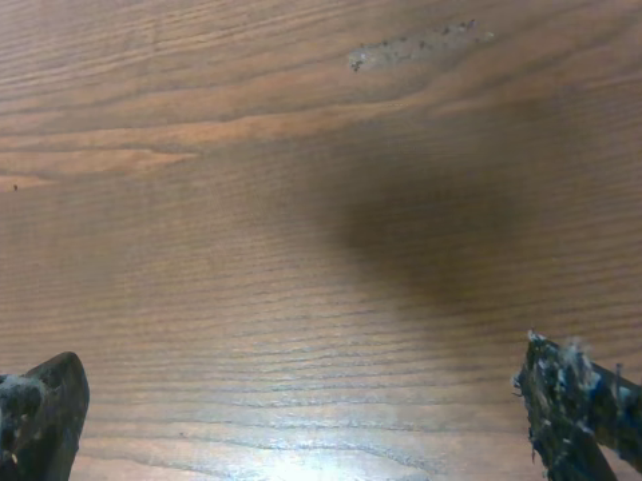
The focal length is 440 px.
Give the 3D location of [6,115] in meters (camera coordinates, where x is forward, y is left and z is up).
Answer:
(0.294, 0.226, 0.090)

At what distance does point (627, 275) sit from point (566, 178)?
0.053m

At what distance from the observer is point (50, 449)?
81 millimetres

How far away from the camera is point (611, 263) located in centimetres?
21.1

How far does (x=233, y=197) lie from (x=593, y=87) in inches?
7.87

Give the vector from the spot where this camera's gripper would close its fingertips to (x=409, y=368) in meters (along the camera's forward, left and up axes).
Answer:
(0.119, -0.049, -0.028)

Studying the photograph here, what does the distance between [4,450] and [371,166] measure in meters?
0.206

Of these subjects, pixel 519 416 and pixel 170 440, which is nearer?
pixel 519 416

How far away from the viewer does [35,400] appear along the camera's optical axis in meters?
0.074

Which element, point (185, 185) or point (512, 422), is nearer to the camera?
point (512, 422)

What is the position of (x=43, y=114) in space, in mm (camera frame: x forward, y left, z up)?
(288, 194, 88)

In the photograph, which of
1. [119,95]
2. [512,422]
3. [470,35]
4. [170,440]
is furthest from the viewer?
[119,95]

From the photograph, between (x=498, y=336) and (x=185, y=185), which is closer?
(x=498, y=336)

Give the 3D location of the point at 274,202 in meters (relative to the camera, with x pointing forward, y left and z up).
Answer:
(0.245, 0.027, 0.022)

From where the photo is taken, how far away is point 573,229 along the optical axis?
218 millimetres

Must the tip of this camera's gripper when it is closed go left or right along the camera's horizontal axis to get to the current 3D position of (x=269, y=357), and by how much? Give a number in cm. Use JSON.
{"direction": "left", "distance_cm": 2.1}

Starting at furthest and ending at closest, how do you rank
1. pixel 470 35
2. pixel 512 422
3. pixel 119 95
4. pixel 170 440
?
1. pixel 119 95
2. pixel 470 35
3. pixel 170 440
4. pixel 512 422

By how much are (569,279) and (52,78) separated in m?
0.346

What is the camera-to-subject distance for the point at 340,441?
211 mm

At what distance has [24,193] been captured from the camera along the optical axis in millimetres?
275

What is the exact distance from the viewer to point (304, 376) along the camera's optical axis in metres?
0.221

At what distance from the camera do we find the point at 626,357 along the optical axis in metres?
0.202

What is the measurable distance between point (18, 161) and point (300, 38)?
0.208 meters

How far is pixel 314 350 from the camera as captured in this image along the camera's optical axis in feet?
0.731

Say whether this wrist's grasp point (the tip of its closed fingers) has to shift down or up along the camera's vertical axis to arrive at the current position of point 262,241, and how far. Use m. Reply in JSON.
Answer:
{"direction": "up", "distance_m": 0.034}

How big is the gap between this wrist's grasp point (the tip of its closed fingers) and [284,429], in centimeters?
13.6
